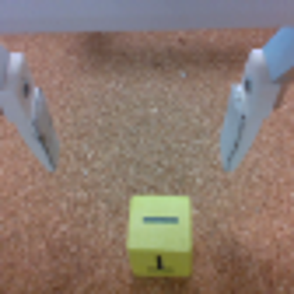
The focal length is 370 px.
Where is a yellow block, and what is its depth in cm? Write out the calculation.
Position in the image: (159, 243)
Edge pixels: (159, 197), (159, 274)
Size in the image = 274 − 197 = 77 px
Real size ≈ 4.3 cm
Distance from the camera = focal length × real size ÷ size in the image = 370 × 4.3 ÷ 77 = 20.7 cm
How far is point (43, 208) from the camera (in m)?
0.258
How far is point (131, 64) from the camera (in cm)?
35.3
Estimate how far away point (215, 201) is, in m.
0.252
